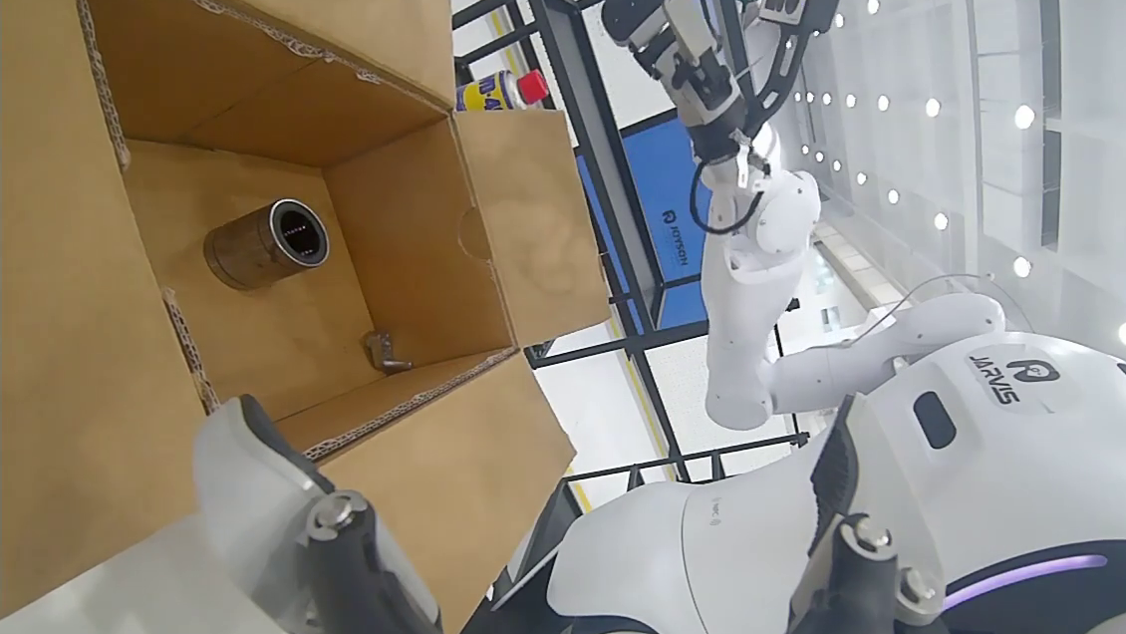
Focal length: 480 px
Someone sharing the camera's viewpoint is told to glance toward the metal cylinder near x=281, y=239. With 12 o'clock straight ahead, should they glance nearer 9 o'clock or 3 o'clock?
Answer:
9 o'clock.
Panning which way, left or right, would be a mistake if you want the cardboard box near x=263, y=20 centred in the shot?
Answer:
Right.
